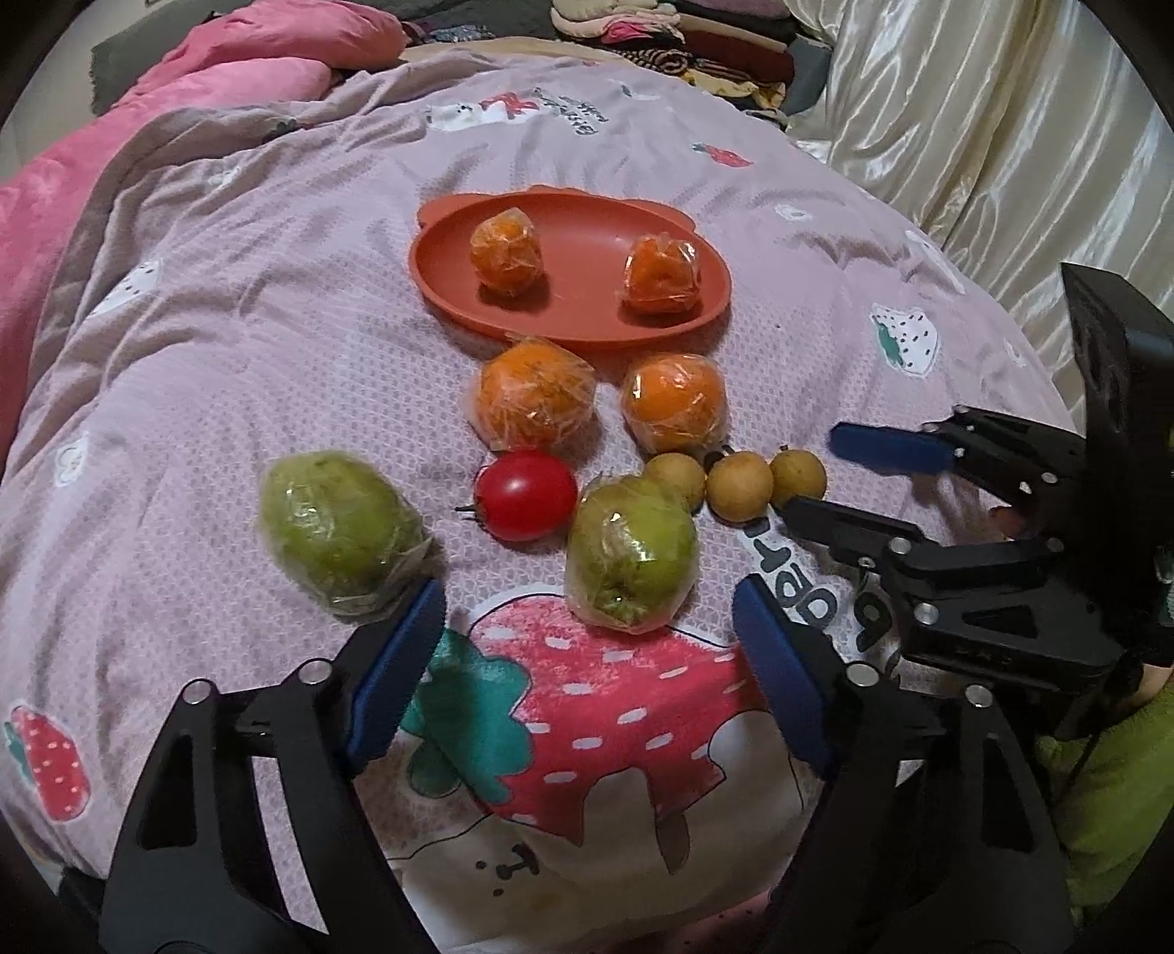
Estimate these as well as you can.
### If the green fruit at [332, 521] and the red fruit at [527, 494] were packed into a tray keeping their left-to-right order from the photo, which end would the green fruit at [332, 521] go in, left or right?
left

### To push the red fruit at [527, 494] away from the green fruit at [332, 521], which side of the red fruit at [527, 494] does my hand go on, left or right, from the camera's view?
left

